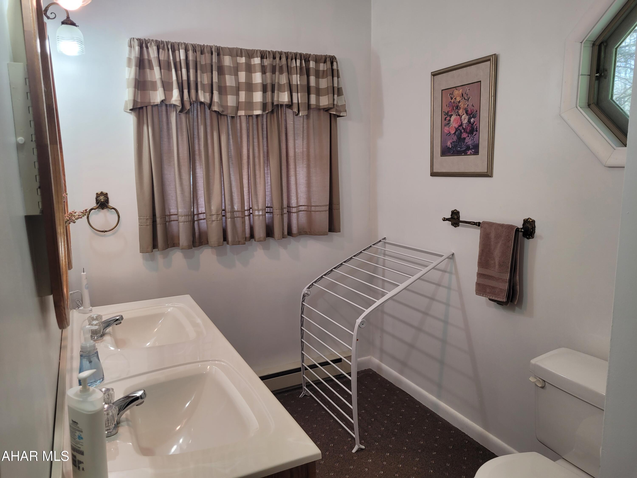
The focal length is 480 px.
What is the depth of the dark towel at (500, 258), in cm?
214.0
